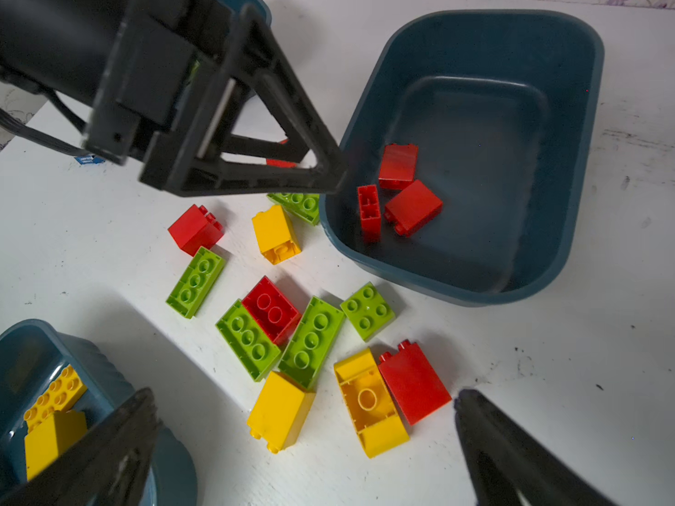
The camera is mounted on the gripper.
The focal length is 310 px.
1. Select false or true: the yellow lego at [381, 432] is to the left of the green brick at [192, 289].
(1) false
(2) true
(1)
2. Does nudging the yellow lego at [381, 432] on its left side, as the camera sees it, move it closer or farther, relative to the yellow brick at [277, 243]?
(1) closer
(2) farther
(2)
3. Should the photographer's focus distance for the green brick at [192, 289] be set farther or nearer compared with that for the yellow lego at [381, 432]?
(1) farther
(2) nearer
(1)
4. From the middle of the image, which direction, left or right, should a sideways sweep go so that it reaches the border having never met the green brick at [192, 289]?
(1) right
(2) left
(1)
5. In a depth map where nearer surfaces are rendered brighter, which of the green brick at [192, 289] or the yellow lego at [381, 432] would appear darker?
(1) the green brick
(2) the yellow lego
(1)
